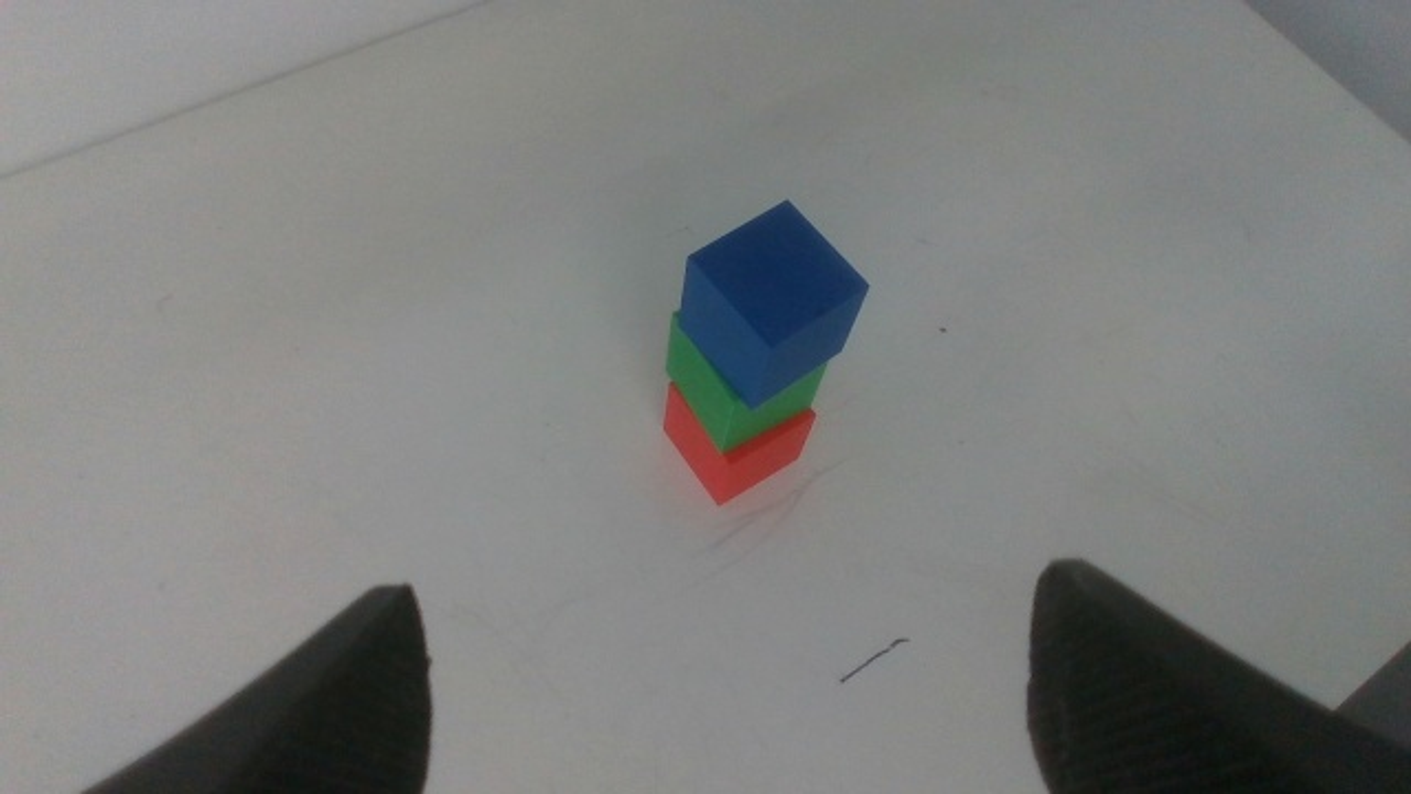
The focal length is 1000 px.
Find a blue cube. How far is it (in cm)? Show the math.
Position in the image: (772, 296)
Opposite edges: (704, 355), (830, 247)
Size in the image = sqrt((830 - 704)**2 + (355 - 247)**2) = 166 px
Physical size ~ 6.6 cm
Distance = focal length * physical size / size in the image = 1000 * 6.6 / 166 = 39.8 cm
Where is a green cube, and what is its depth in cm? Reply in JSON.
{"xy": [733, 420], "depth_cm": 41.6}
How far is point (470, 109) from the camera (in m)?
0.612
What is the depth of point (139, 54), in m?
0.532
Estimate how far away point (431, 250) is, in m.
0.558
